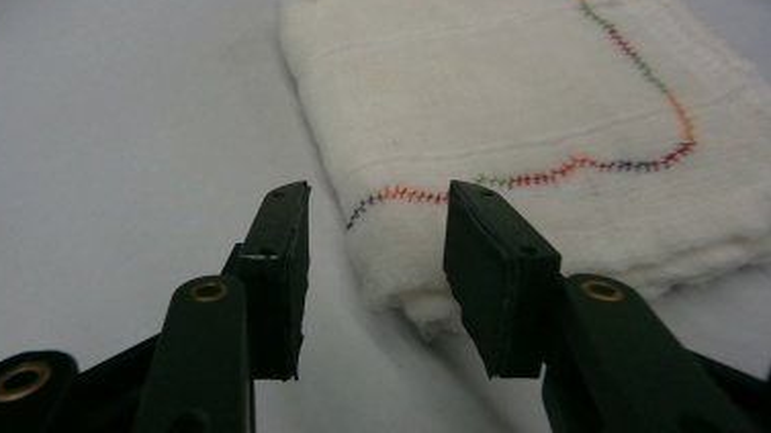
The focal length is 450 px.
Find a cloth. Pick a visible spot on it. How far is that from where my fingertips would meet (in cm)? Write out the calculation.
Where the fingertips would meet: at (375, 221), depth ≈ 11.2 cm
Cloth: at (506, 68), depth ≈ 14.7 cm
Ahead = object depth - fingertip depth = 14.7 - 11.2 = 3.5 cm
Right of the fingertips ≈ 4.6 cm
Down from the fingertips ≈ -4.8 cm
Straight-line distance = √(ahead² + right² + down²) = √(3.5² + 4.6² + (-4.8)²) = 7.5 cm
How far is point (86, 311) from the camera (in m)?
0.142
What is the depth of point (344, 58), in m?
0.161
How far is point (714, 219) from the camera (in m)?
0.100
